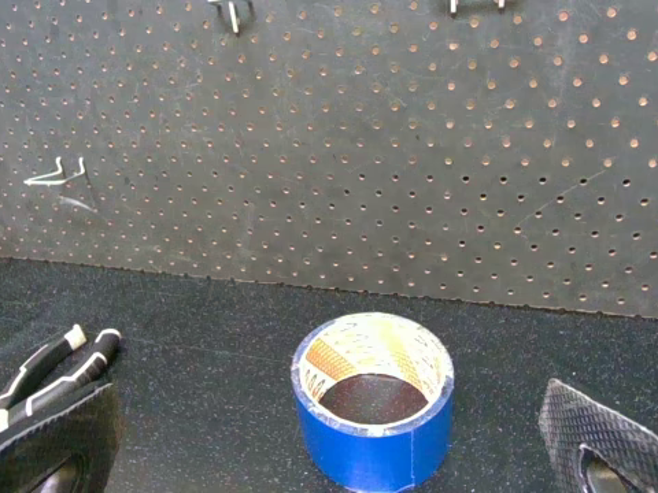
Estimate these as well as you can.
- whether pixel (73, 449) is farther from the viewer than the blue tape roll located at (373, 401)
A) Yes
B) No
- B
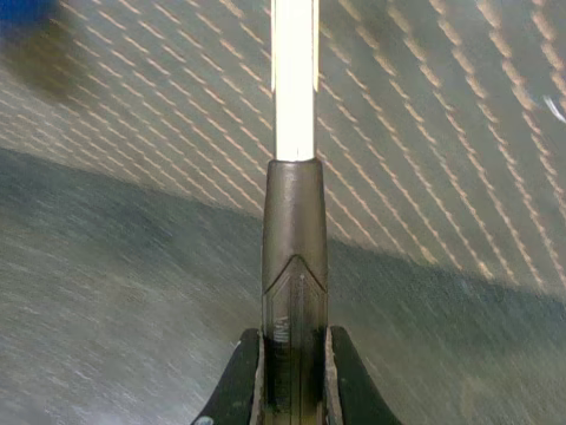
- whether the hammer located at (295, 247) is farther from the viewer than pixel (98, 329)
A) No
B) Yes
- A
